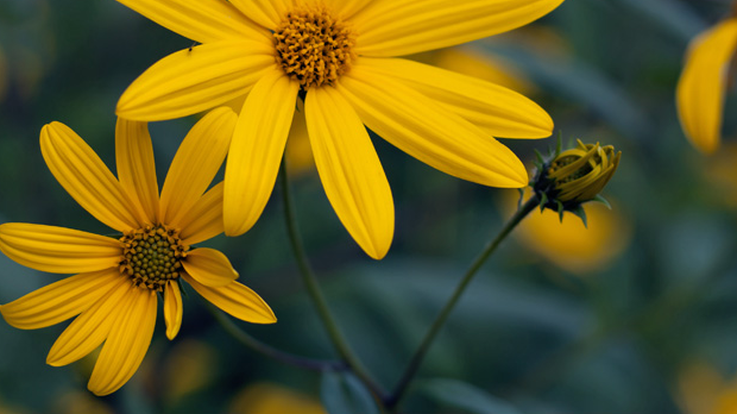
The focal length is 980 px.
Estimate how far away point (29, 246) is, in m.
0.146
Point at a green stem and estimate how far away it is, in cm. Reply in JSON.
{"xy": [319, 295], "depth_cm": 16.0}
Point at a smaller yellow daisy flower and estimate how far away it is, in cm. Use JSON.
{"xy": [133, 255], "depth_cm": 15.0}
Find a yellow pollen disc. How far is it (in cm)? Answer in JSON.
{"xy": [314, 48], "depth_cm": 16.3}
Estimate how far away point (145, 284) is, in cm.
14.7
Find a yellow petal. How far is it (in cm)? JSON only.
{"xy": [458, 13], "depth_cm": 16.2}
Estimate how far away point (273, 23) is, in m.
0.166
